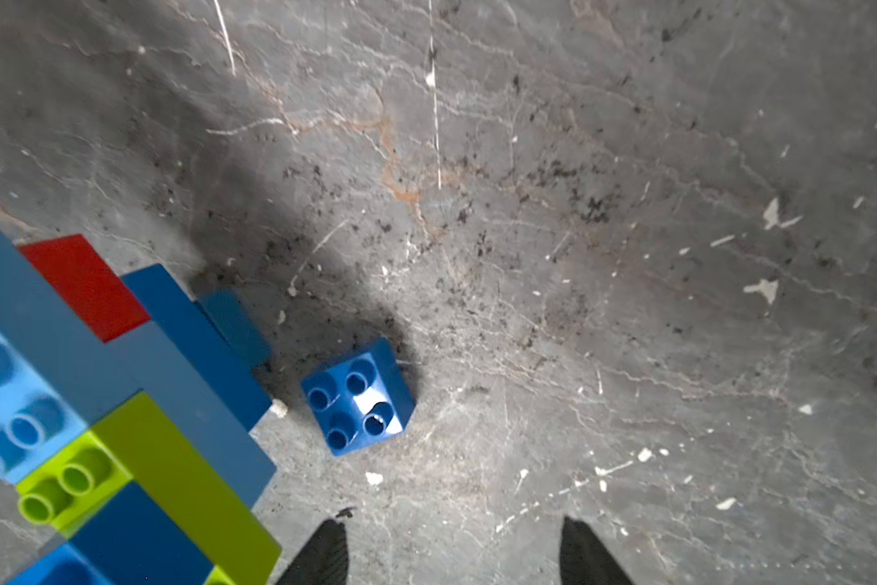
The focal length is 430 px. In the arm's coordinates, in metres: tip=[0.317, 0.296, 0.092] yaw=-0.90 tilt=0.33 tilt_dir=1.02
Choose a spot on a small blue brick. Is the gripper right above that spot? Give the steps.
Small blue brick: pixel (360, 398)
Going straight down, the gripper lands at: (485, 395)
Offset right in the image ≈ -0.046 m
Offset up in the image ≈ 0.003 m
Image right, in the arm's axes = (cos(yaw), sin(yaw)) = (cos(-0.90), sin(-0.90)) = (0.622, -0.783)
Image up, in the arm's axes = (-sin(yaw), cos(yaw)) = (0.783, 0.622)
Move = offset right · image right + offset up · image up = -0.046 · (0.622, -0.783) + 0.003 · (0.783, 0.622) = (-0.026, 0.038) m
Target = tip + move = (0.317, 0.296) + (-0.026, 0.038) = (0.291, 0.334) m
Length of the move = √((-0.026)² + 0.038²) = 0.046 m
Lined up (within 0.02 m)? 0.046 ≥ 0.02, so no
